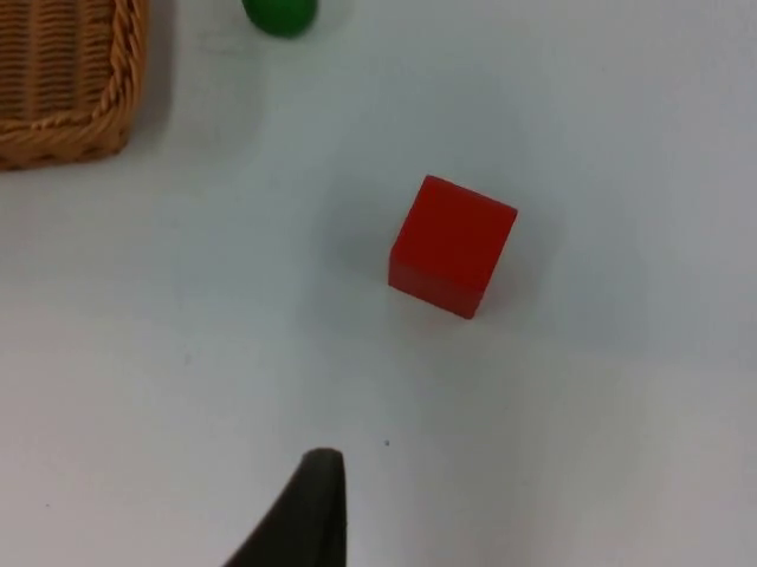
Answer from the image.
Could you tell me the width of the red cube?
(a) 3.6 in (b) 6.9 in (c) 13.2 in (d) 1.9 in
(d)

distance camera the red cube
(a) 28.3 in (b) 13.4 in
(b)

